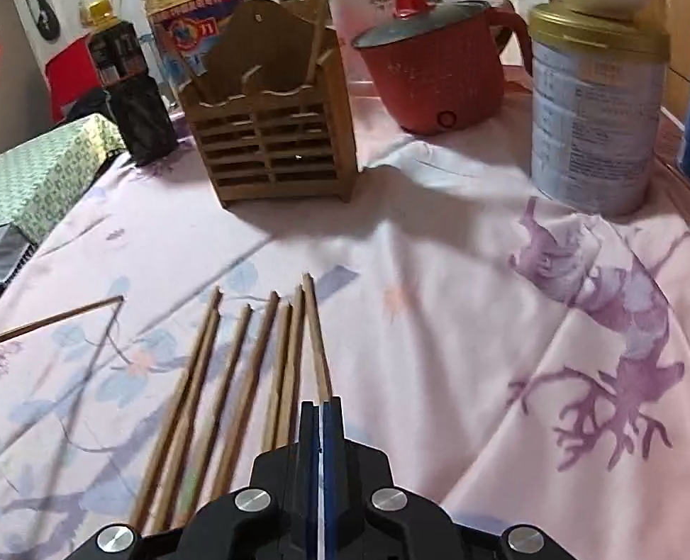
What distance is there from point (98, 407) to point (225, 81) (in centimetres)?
32.3

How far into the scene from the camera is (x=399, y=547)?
0.220 ft

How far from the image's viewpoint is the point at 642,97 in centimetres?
27.0

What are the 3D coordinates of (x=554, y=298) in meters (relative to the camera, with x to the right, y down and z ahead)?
(0.150, 0.012, 0.287)

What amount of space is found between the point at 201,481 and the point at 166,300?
0.178 metres

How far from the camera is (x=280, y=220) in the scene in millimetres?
412

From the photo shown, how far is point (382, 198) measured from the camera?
40.7 centimetres

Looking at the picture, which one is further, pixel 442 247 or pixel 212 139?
pixel 212 139

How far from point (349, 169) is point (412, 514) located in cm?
37.1

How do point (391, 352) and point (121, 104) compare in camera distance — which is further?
point (121, 104)

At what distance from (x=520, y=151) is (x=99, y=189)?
546 millimetres

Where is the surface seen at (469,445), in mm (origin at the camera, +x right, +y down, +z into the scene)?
(69, 90, 221)

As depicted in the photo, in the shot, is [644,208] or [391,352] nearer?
[391,352]

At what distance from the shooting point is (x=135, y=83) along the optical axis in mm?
524

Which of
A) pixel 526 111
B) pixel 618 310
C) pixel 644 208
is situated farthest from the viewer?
pixel 526 111

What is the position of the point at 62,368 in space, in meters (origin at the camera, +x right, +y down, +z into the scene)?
(-0.241, 0.074, 0.310)

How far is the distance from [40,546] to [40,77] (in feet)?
11.189

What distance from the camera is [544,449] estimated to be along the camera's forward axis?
209 mm

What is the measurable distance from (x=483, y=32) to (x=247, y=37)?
9.72 inches

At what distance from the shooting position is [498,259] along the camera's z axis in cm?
32.6

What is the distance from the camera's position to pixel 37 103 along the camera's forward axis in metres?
2.375

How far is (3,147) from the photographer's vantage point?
212.0cm

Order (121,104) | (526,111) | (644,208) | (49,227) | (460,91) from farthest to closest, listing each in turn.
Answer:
(49,227) → (121,104) → (526,111) → (460,91) → (644,208)
